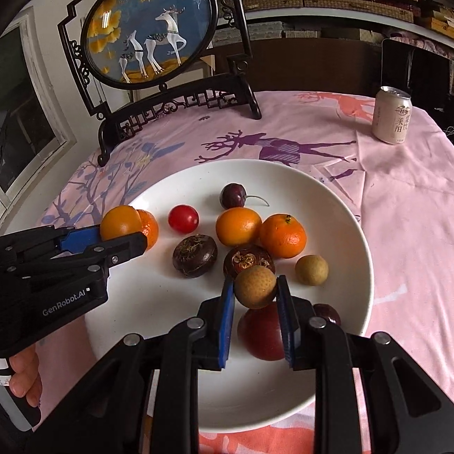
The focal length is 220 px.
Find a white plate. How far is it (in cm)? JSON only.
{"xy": [255, 393], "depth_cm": 11.2}
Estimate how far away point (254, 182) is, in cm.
23.0
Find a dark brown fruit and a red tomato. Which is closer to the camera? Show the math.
Dark brown fruit: pixel (194, 256), depth ≈ 17.1 cm
Red tomato: pixel (183, 216), depth ≈ 20.0 cm
Depths: 17.1 < 20.0
Answer: dark brown fruit
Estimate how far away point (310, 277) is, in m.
0.153
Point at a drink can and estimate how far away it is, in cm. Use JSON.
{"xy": [392, 104], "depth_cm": 23.9}
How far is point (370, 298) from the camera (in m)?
0.124
